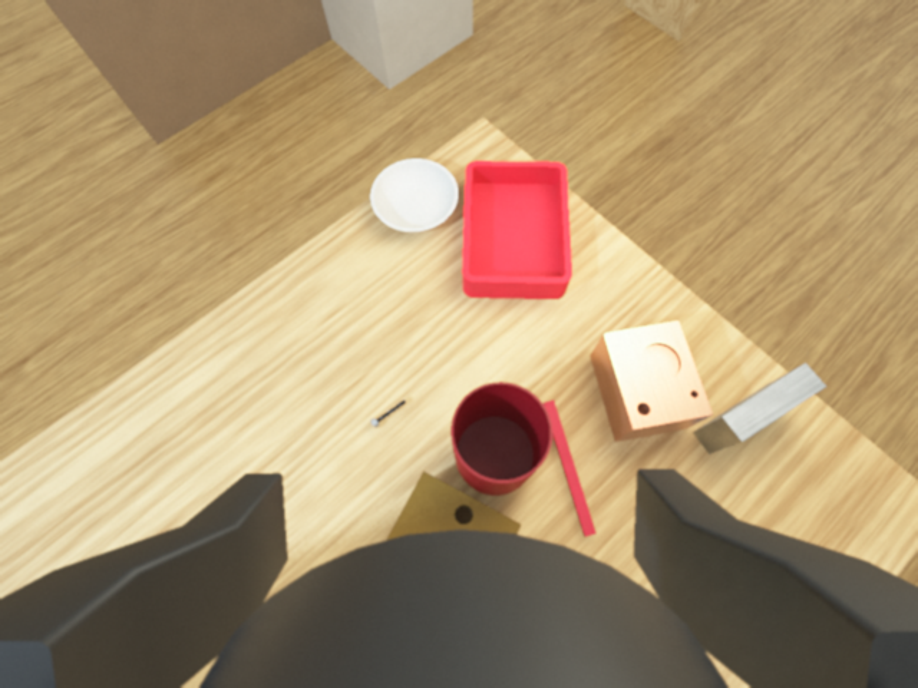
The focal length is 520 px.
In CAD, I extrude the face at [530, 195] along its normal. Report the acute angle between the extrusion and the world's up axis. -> Approx. 0°.
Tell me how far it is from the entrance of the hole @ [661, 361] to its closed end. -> Approx. 0.6 cm.
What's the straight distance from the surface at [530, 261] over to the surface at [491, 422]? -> Approx. 18.8 cm.
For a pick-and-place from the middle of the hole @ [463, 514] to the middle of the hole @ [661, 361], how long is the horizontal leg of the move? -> Approx. 22.8 cm.
